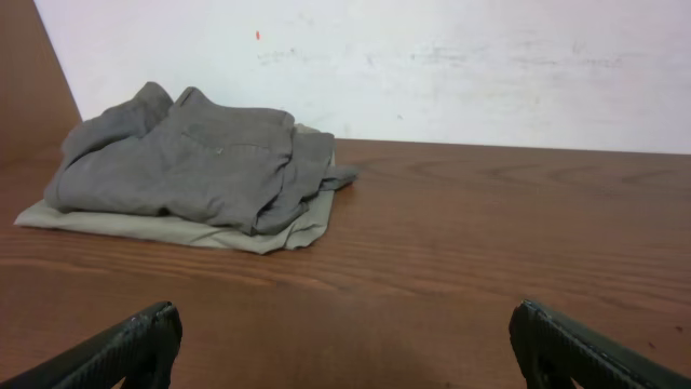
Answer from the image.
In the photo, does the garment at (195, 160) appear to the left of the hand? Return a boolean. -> True
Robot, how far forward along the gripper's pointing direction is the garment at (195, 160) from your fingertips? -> It's 13.3 inches.
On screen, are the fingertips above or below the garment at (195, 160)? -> The fingertips appear below the garment at (195, 160) in the 2D image.
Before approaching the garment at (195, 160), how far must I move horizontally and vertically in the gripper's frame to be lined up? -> Shift 7.5 inches left and 3.2 inches down.
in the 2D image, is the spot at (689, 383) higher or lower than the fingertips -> The spot at (689, 383) is lower in the 2D image.
